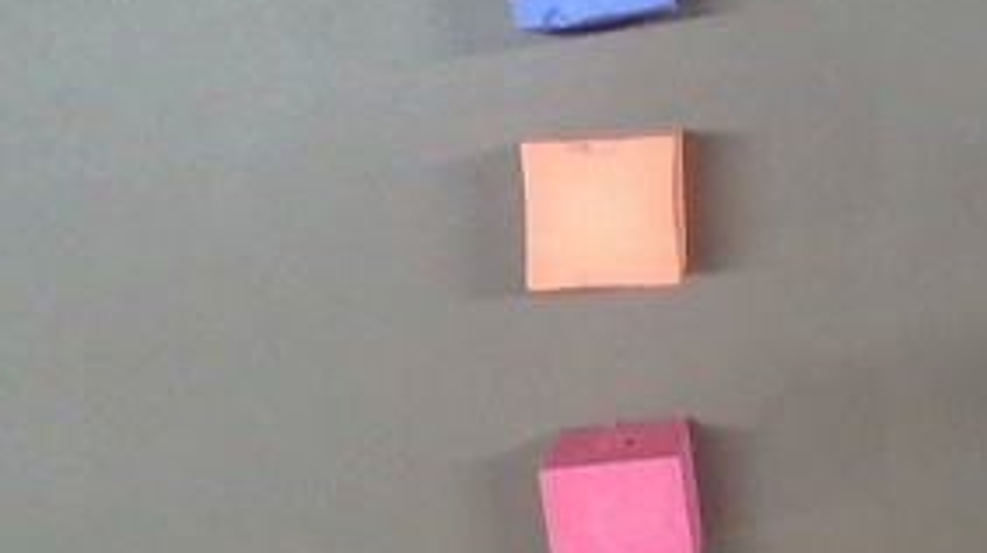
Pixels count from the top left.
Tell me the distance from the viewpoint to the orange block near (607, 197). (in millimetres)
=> roughly 543 mm
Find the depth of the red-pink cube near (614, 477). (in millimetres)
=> roughly 562 mm
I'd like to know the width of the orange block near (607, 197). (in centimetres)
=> roughly 6.3 cm
